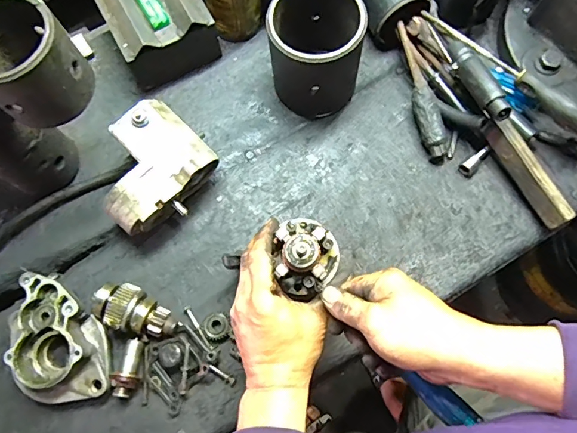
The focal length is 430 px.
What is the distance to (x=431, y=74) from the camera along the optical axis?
55.9 centimetres

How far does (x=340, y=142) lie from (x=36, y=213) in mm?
399

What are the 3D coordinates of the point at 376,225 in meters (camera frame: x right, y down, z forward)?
(0.112, 0.012, 0.541)

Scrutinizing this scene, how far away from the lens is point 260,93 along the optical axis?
589 millimetres

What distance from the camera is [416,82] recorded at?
542 millimetres

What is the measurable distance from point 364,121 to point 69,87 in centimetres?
35.8

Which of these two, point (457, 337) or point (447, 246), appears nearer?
point (457, 337)

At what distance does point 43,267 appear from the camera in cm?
54.7

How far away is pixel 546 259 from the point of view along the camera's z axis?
41.45 inches

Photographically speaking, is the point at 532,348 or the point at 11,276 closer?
the point at 532,348

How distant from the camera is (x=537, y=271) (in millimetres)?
1132

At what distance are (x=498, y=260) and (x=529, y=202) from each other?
8.1 centimetres

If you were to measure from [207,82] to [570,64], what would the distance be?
0.47 m

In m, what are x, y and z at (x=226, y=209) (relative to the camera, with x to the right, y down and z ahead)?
(-0.080, -0.009, 0.548)

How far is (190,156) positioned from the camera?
0.48 m

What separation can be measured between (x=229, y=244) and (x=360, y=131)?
230 millimetres

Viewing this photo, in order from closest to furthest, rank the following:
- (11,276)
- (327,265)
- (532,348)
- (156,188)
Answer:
(532,348) < (327,265) < (156,188) < (11,276)

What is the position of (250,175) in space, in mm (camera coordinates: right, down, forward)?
(-50, -54, 558)

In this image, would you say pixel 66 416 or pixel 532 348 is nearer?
pixel 532 348

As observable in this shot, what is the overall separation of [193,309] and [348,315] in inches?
9.20

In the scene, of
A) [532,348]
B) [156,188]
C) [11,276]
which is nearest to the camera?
[532,348]

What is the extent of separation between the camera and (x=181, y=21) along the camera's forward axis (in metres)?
0.53

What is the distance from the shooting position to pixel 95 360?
1.588 ft
